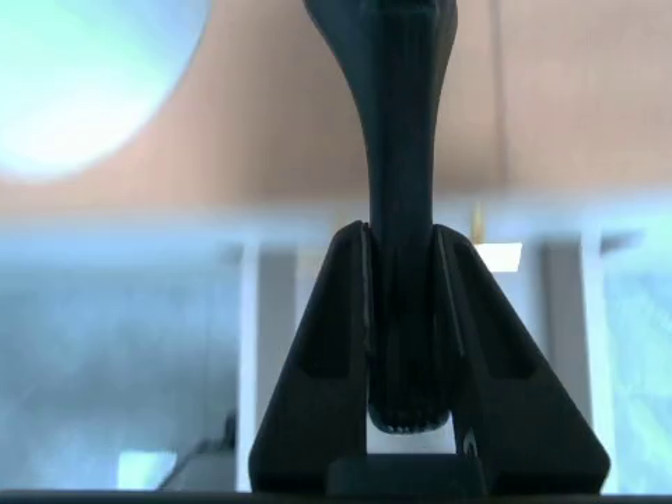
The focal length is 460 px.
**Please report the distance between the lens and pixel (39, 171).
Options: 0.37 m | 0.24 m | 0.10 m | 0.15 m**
0.24 m

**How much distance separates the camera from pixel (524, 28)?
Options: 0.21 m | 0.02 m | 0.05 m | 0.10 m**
0.21 m

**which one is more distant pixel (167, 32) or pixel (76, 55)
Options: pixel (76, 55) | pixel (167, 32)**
pixel (167, 32)

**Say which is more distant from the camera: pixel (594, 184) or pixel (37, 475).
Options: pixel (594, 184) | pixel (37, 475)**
pixel (37, 475)

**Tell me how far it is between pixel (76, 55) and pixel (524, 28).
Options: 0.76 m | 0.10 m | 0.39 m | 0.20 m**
0.20 m

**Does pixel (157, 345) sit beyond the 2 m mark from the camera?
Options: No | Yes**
No

